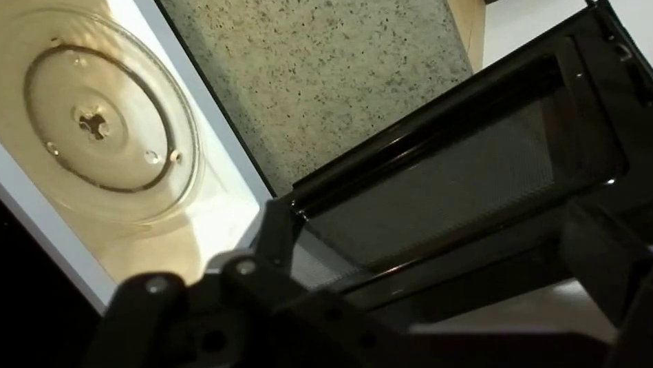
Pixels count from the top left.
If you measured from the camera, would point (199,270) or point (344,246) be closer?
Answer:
point (344,246)
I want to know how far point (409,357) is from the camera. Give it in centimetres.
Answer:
about 7.9 centimeters
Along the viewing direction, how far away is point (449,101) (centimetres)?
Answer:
about 45.8 centimeters
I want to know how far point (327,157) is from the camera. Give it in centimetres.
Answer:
about 58.2 centimeters
